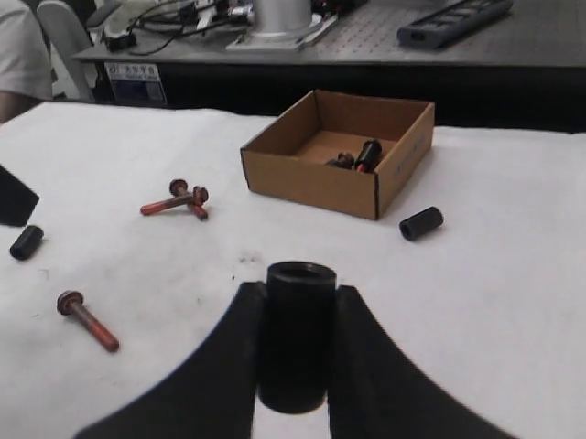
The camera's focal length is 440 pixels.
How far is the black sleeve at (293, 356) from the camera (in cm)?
10.4
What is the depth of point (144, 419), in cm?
6.1
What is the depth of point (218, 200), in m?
0.466
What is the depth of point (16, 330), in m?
0.353
